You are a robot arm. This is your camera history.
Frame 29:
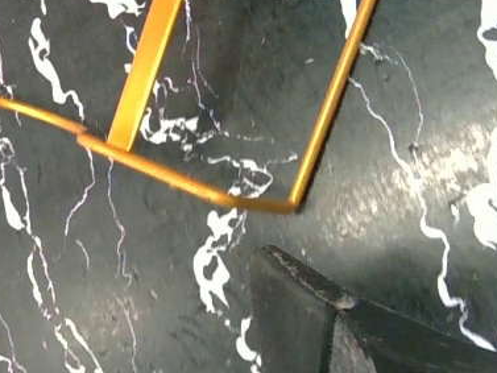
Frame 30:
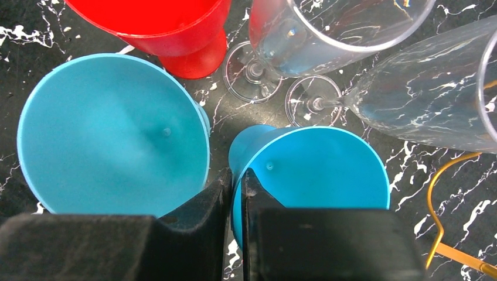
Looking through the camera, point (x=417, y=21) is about 0.078 m away.
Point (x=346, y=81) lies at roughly 0.295 m from the camera.
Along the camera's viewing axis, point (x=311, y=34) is 0.077 m out.
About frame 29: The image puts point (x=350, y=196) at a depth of 0.228 m.
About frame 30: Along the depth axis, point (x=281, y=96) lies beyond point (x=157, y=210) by 0.144 m.
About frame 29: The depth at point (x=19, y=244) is 0.295 m.
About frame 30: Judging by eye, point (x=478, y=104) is 0.084 m from the camera.
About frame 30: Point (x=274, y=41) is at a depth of 0.107 m.
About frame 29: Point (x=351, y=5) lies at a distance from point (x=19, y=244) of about 0.201 m.
